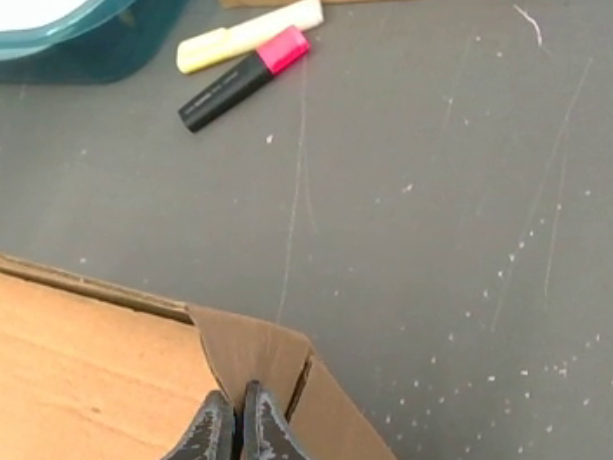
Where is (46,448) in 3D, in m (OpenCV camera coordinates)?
(-0.077, 0.064, 0.191)

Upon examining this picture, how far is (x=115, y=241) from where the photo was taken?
486mm

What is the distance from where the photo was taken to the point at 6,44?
52.3cm

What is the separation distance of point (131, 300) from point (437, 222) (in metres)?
0.25

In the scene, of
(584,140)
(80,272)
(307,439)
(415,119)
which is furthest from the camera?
(80,272)

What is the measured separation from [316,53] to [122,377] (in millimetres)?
361

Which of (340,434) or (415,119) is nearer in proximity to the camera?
(340,434)

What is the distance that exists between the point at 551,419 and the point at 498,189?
135mm

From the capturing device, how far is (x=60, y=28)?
1.632 feet

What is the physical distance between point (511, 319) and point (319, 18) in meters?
0.27

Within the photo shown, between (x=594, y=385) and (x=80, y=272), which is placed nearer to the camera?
(x=594, y=385)

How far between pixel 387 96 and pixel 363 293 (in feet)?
0.47

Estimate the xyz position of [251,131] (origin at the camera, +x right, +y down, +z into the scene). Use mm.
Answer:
(-39, -68, 492)

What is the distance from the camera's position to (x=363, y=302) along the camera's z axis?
15.33 inches

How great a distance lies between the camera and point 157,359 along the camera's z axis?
0.642ft

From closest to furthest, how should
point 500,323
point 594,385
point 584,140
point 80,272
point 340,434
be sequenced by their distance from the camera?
point 340,434 → point 594,385 → point 500,323 → point 584,140 → point 80,272

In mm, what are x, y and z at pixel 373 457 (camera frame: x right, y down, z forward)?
(23, 78, 228)

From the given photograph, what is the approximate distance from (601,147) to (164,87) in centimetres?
32.7

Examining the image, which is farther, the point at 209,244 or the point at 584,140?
the point at 209,244

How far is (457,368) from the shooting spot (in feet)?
1.15

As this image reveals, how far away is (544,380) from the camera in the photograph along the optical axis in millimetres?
332

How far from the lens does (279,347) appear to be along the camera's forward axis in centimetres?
16.7

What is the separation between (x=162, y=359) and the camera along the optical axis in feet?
0.64
